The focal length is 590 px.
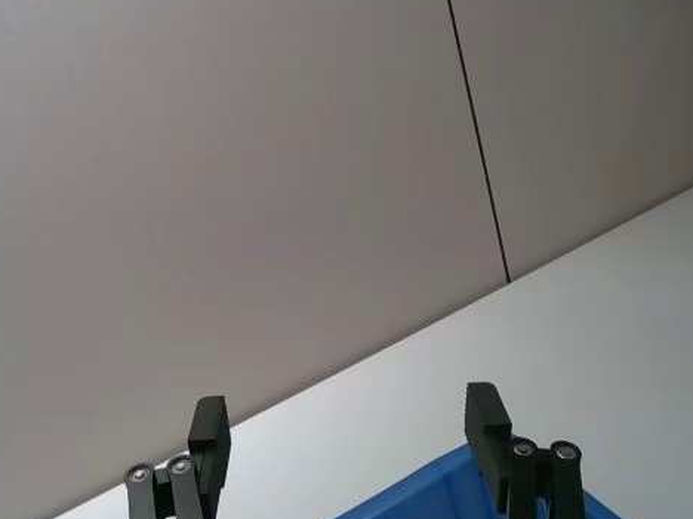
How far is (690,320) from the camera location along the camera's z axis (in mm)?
557

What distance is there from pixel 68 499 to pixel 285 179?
13.67 inches

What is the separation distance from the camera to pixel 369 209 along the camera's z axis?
591 millimetres

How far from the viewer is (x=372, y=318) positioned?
62.4 cm

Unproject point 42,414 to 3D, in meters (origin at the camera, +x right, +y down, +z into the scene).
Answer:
(-0.261, 0.133, 0.496)

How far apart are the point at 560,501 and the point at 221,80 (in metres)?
0.44

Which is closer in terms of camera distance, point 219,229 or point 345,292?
point 219,229

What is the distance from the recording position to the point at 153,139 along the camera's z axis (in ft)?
1.59

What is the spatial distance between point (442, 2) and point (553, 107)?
186 millimetres

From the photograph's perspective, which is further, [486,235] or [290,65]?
[486,235]

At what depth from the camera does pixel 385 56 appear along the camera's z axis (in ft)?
1.84

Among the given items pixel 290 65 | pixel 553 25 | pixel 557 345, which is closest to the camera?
pixel 290 65

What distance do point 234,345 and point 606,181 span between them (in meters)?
0.49

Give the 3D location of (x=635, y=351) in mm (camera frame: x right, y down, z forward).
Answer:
(256, 80, 536)

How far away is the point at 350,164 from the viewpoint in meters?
0.57

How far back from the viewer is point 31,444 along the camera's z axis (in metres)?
0.50

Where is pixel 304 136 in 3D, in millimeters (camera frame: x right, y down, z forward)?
(-40, -116, 543)

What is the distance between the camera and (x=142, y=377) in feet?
1.74

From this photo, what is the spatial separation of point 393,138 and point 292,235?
5.59 inches

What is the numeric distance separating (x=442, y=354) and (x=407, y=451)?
0.430 ft

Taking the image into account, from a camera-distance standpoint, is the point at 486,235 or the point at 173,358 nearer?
the point at 173,358

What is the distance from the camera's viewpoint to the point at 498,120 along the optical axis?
24.97 inches

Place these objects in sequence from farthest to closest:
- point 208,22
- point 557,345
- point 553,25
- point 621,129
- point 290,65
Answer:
point 621,129 → point 553,25 → point 557,345 → point 290,65 → point 208,22
